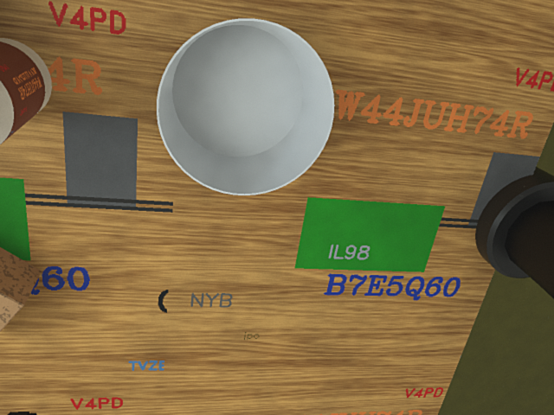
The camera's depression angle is 63 deg.
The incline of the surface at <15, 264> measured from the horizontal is 90 deg.
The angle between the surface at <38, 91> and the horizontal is 90 deg.
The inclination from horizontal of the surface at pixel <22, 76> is 90 deg.
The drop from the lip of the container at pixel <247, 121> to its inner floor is 5cm.
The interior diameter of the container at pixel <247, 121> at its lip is 10cm.
